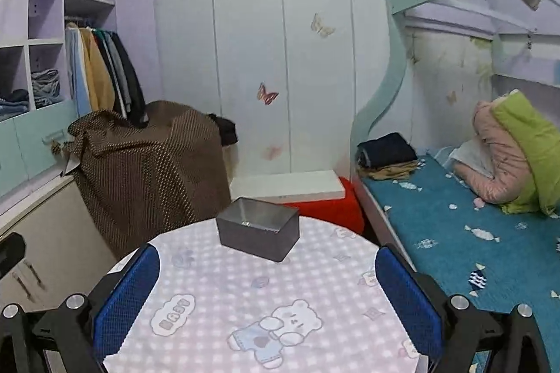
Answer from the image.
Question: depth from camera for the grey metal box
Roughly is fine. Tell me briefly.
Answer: Depth: 19 inches.

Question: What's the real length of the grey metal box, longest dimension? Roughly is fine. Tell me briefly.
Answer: Estimated 7 inches.

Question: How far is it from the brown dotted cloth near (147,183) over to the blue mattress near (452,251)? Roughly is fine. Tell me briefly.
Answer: Just about 44 inches.

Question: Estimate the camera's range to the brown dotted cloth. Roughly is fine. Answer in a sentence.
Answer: I'd estimate 35 inches.

